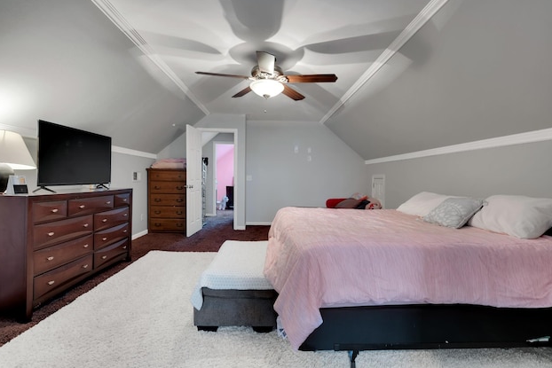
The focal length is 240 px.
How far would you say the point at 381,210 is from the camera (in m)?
3.06

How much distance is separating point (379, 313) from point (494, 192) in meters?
2.12

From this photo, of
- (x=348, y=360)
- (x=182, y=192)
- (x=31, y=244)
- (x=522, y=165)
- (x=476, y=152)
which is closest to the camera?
(x=348, y=360)

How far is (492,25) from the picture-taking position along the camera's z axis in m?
1.62

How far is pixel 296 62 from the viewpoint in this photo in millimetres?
2669

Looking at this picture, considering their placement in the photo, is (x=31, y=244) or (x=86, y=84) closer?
(x=31, y=244)

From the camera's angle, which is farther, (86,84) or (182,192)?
(182,192)

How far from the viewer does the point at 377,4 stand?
1.76m

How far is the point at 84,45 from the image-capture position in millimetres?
1997

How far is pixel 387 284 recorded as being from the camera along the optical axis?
1317mm

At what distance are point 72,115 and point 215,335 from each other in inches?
105

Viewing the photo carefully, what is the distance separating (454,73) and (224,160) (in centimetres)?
774

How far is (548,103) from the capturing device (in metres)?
1.83

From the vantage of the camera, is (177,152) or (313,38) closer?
(313,38)

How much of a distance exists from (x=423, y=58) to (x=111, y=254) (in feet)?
12.5

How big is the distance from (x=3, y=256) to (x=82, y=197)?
2.24 ft

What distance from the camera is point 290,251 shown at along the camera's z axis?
1.50 meters

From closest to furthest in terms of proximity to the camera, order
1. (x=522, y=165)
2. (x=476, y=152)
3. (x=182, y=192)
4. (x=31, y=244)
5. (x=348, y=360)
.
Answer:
1. (x=348, y=360)
2. (x=31, y=244)
3. (x=522, y=165)
4. (x=476, y=152)
5. (x=182, y=192)

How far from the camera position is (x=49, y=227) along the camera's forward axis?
6.38 feet

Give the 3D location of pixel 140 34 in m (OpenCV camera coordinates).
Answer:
(-1.23, -1.36, 2.16)

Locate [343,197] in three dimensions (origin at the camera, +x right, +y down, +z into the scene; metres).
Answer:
(1.52, 0.30, 5.44)

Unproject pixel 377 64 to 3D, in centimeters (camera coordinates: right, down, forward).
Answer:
(110, -130, 260)

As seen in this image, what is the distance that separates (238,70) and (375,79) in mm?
1657
